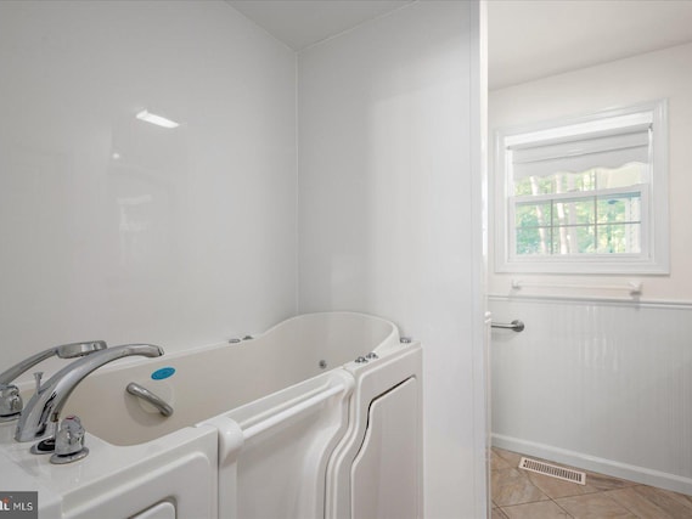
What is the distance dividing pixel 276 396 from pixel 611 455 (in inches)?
84.9

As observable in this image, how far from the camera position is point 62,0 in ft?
3.75

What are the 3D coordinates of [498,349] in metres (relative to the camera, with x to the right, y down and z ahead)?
(0.99, 0.59, 2.41)

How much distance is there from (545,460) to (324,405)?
6.23 ft

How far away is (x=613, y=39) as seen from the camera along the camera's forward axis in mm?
1957

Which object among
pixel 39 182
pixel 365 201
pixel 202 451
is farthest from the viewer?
pixel 365 201

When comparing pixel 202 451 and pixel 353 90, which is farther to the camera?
pixel 353 90

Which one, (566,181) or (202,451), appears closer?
(202,451)

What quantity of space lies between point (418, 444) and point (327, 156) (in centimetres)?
143

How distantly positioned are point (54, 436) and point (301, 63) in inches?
79.0

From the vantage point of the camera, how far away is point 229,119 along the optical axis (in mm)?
1681

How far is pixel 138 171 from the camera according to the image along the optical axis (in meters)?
1.33

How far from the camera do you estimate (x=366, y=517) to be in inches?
45.2

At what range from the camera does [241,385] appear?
62.0 inches

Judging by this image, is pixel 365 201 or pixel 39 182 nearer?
pixel 39 182

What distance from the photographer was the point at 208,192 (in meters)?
1.58

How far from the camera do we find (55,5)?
113cm

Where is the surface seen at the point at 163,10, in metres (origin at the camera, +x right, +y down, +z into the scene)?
(-0.71, -0.97, 1.42)

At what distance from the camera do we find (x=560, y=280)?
7.52 feet

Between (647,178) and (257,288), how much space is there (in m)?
2.25

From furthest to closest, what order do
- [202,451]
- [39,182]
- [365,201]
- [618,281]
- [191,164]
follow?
[618,281], [365,201], [191,164], [39,182], [202,451]

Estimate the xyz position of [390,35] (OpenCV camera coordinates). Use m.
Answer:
(0.21, -1.05, 1.73)

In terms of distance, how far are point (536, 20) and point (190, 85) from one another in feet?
5.51
